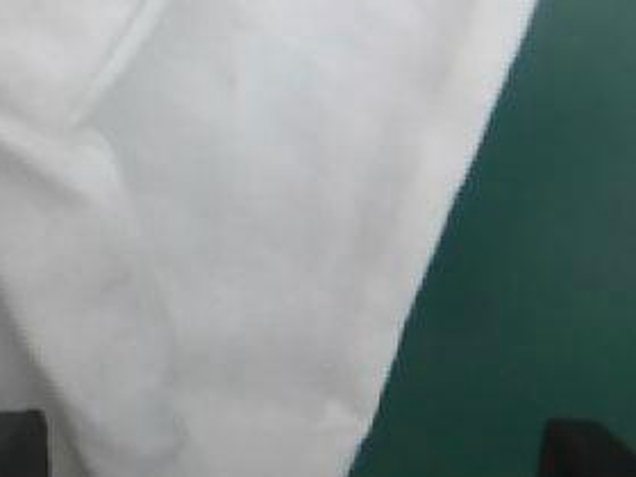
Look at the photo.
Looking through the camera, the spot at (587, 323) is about 15.9 cm away.
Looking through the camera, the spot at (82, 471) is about 14.8 cm away.
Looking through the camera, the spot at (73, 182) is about 13.9 cm away.
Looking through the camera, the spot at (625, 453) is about 11.1 cm away.
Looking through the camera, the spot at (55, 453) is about 14.9 cm away.
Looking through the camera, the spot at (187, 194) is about 14.7 cm away.
